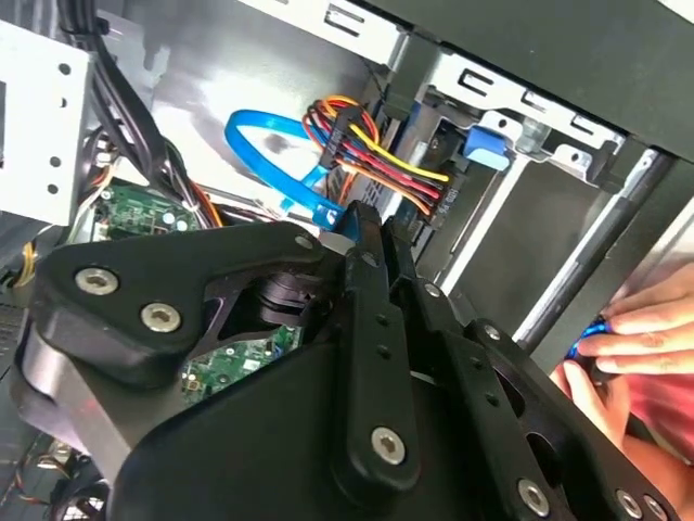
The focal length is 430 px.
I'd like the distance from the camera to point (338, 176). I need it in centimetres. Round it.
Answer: 26 cm.
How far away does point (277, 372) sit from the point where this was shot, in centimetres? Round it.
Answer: 8 cm.
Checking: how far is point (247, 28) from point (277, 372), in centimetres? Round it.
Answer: 26 cm.
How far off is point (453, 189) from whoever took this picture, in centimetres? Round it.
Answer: 17 cm.
